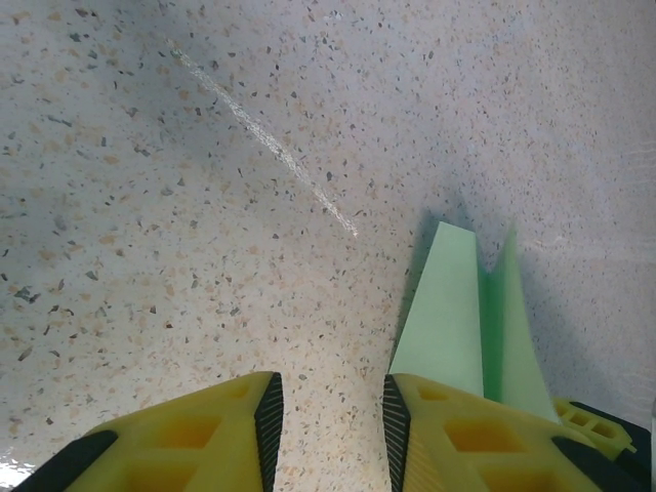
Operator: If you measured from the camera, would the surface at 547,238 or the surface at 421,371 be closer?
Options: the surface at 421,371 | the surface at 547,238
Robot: the surface at 421,371
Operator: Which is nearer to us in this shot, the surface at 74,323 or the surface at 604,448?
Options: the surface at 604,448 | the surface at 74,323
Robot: the surface at 74,323
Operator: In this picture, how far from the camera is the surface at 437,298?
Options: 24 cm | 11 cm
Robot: 24 cm
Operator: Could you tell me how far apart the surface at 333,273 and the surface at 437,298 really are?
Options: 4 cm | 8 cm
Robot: 8 cm
